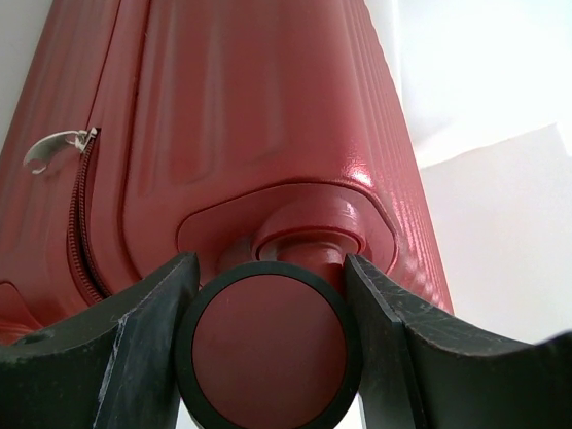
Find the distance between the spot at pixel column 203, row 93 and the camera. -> Maybe 19.8 cm.
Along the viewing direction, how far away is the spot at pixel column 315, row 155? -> That's 16.0 cm.
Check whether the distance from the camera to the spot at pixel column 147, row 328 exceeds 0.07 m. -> yep
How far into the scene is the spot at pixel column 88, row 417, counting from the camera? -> It's 6.6 cm away.
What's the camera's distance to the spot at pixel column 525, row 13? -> Around 66.1 cm.
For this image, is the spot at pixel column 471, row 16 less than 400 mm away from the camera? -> nope
